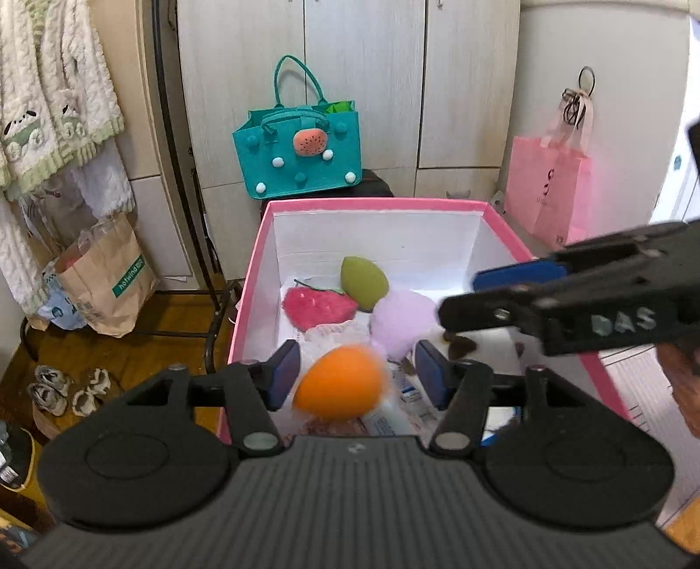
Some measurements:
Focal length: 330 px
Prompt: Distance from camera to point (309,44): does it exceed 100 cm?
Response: No

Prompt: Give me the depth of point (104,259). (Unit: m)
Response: 0.801 m

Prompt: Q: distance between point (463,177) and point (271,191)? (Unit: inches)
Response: 27.1 in

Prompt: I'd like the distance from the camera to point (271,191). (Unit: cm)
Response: 79.7 cm

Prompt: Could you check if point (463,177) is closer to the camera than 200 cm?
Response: Yes

